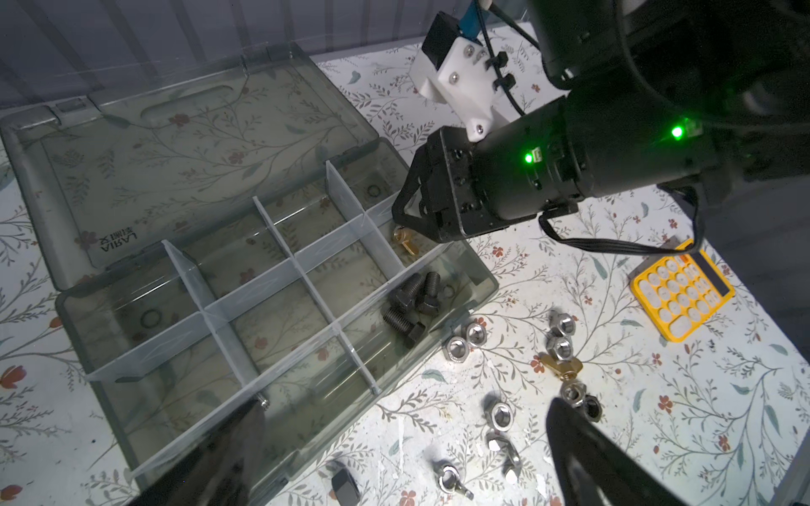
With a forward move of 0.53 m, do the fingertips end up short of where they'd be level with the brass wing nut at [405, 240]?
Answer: No
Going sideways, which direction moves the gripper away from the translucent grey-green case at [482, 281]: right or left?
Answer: left
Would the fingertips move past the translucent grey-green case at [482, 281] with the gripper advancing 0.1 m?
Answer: No
